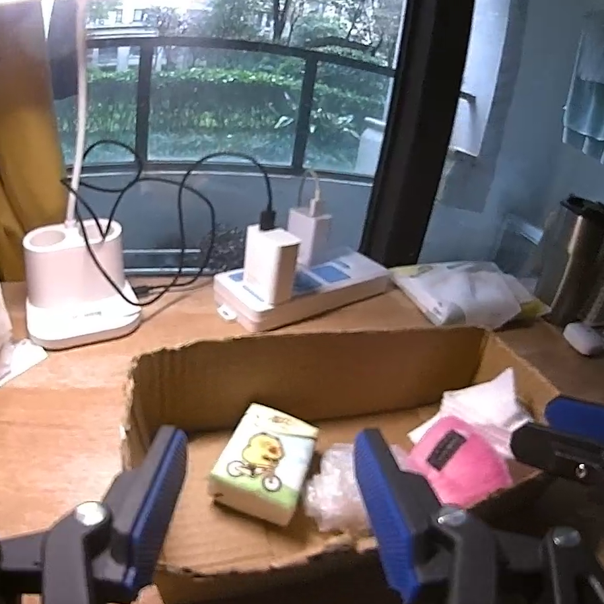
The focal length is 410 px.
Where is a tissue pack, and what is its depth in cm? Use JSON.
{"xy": [260, 472], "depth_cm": 19.9}
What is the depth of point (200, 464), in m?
0.23
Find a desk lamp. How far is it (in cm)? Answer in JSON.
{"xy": [58, 263], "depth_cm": 30.0}
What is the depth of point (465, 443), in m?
0.20
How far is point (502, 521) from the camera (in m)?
0.21
